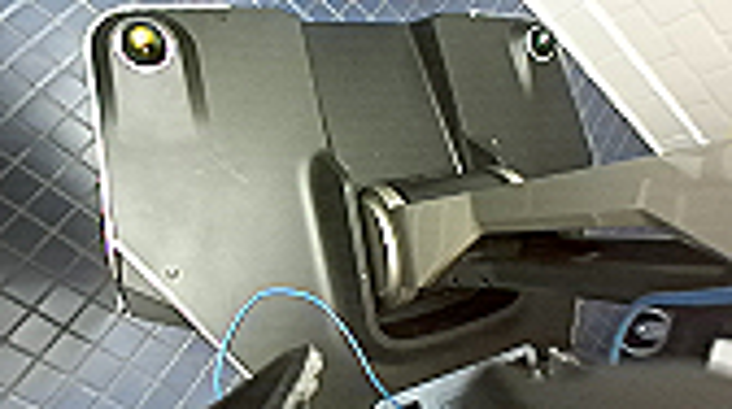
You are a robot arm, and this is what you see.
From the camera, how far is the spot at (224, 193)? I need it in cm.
39.4 cm
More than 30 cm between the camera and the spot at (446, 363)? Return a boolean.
true
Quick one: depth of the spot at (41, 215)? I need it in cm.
59.0 cm
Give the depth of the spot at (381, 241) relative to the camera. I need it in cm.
36.4 cm
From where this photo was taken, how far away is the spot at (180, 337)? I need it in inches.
25.3 in
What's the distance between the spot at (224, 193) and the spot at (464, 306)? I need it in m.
0.305 m
